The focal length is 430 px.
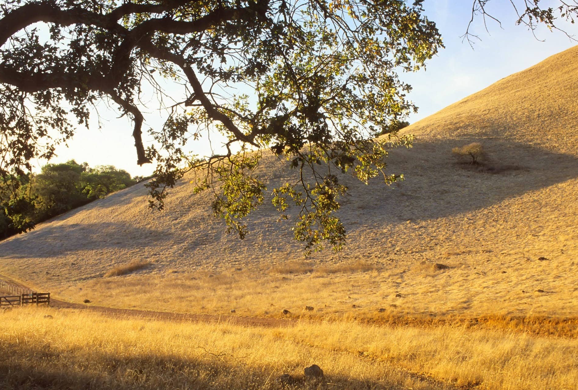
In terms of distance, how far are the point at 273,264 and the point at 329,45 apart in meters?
22.6

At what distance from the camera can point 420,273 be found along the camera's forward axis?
85.2 feet

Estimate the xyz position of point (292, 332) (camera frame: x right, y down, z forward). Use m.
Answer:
(0.11, 4.02, 12.60)

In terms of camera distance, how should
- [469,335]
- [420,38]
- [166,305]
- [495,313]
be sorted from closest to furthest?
1. [420,38]
2. [469,335]
3. [495,313]
4. [166,305]

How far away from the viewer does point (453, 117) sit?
6494cm

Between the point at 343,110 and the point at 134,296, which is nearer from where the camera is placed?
the point at 343,110

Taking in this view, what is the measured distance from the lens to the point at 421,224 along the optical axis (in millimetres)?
36485

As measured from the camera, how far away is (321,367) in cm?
770

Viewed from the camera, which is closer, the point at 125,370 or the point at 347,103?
the point at 125,370

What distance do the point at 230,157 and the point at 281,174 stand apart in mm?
37821

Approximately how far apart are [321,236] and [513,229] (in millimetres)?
26932

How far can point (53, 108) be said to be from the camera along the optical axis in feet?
27.9

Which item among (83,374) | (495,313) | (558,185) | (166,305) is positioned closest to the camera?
(83,374)

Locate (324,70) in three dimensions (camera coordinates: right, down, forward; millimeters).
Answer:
(752, -2621, 9083)

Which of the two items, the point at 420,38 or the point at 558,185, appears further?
the point at 558,185

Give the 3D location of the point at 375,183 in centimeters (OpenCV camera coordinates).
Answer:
(941, -121, 4692)

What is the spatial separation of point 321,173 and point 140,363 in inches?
1368

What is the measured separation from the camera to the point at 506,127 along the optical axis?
5573 cm

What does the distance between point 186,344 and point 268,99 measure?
17.3ft

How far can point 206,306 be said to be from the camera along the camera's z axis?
2103 cm

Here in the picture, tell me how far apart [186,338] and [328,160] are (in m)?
5.36

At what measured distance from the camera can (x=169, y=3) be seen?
810 cm

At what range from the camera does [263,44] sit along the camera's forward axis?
8034mm
